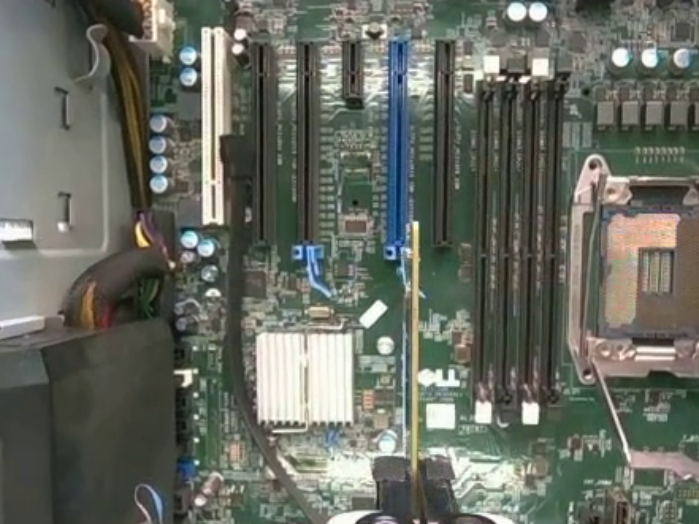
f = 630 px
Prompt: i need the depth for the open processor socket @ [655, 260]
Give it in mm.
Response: 274 mm

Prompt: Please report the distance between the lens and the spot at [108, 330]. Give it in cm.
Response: 22.2 cm

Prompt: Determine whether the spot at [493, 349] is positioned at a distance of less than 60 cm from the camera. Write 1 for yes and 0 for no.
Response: 1

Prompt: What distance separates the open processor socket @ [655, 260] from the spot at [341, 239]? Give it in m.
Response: 0.141 m

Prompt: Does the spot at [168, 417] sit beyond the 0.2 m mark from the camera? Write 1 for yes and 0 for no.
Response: 1

